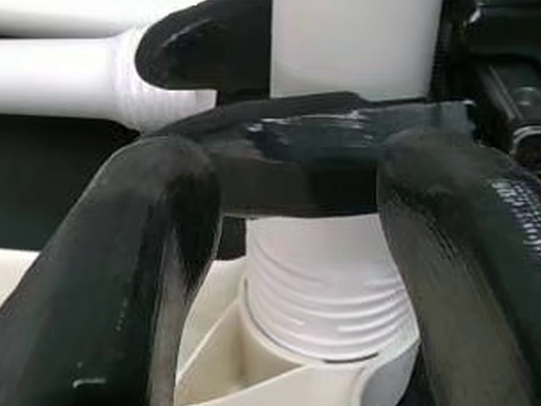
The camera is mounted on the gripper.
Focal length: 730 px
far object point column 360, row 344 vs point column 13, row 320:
Point column 360, row 344
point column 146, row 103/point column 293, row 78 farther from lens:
Point column 146, row 103
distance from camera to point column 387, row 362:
21.9cm
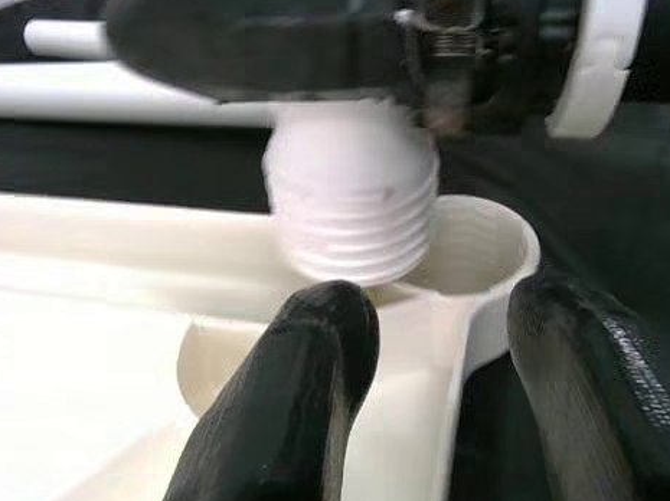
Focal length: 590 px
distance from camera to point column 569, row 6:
10.1cm
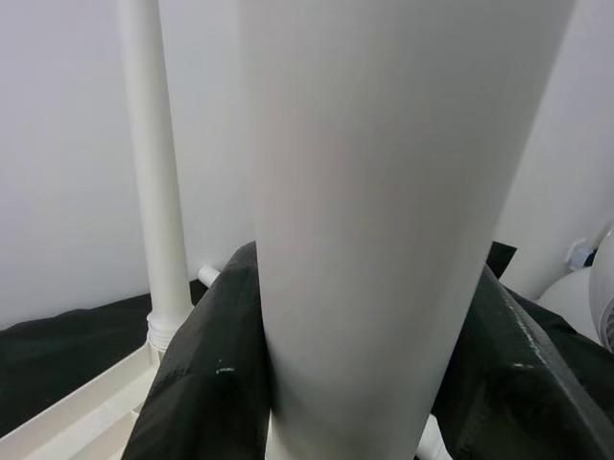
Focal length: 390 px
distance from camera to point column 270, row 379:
6.6cm
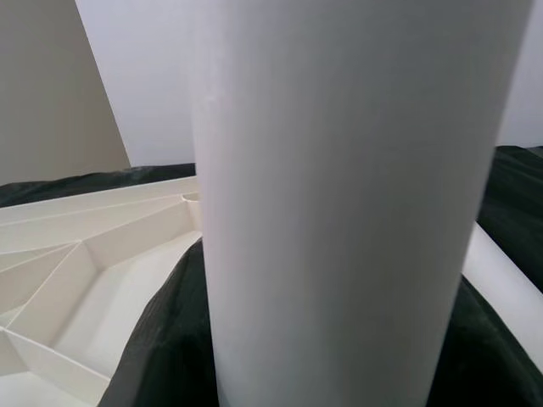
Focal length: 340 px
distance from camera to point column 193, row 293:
6.3cm
